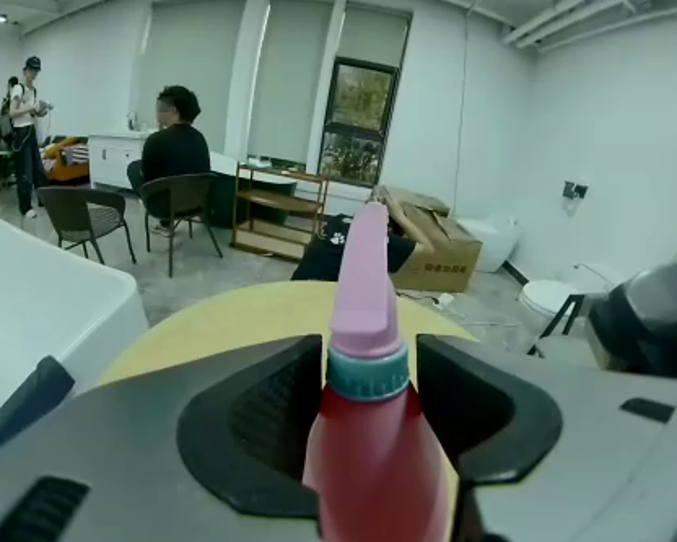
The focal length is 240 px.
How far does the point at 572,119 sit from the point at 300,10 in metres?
2.99

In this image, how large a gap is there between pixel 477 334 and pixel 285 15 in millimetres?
3518

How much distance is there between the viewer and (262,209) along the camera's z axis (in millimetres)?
2074

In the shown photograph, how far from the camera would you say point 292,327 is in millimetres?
378

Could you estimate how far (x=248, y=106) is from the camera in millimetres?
2249

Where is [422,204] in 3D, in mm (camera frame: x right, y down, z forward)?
(709, -553, 1934)

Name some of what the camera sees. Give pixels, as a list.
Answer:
- bottle (368,458)

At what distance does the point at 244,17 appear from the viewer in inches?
66.30

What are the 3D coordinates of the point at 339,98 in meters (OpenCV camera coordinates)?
(-0.025, -1.878, 2.266)

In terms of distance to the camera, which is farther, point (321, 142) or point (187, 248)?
point (321, 142)

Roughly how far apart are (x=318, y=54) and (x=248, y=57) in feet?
2.50

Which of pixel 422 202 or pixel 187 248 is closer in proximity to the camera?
pixel 187 248

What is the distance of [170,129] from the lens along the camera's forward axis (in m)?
1.14

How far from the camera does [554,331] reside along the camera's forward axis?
863 mm

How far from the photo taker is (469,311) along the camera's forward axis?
5.320 ft

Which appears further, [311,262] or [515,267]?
[515,267]

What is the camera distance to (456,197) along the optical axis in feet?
8.16

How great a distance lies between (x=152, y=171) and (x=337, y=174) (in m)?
1.95
